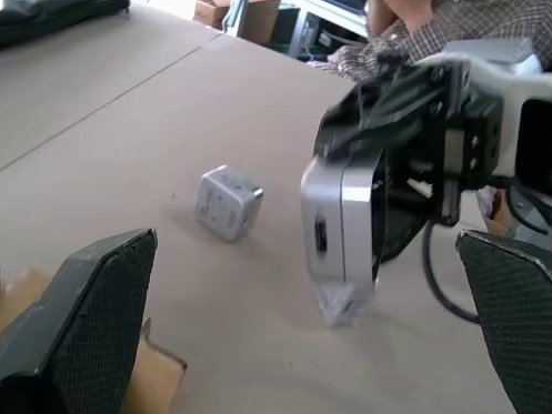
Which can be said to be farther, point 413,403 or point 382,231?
point 413,403

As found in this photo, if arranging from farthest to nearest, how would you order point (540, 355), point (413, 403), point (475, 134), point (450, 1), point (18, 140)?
point (450, 1)
point (18, 140)
point (413, 403)
point (475, 134)
point (540, 355)

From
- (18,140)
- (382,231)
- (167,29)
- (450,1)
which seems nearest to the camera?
(382,231)

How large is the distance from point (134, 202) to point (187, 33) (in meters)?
0.385

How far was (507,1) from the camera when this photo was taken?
87.3 cm

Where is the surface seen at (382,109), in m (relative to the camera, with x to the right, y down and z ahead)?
(0.037, -0.034, 0.154)

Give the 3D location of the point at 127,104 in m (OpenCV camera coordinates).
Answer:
(-0.139, -0.096, 0.405)

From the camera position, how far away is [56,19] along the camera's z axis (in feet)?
1.503

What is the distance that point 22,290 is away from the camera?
0.182 metres

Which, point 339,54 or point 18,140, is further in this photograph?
point 339,54

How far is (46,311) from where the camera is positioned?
64 millimetres

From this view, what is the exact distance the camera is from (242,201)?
0.281m

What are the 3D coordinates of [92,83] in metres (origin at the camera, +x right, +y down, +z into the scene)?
(-0.177, -0.119, 0.416)

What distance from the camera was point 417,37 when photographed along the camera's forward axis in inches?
35.72

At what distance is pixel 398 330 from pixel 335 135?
180 mm

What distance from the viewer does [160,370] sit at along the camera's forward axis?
0.167 m

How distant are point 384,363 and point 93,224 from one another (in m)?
0.199

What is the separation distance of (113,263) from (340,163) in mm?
86

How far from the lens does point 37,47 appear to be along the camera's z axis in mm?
442

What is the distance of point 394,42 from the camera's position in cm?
95.5

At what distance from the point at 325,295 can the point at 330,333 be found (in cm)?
2.3

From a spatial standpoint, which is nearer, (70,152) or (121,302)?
(121,302)
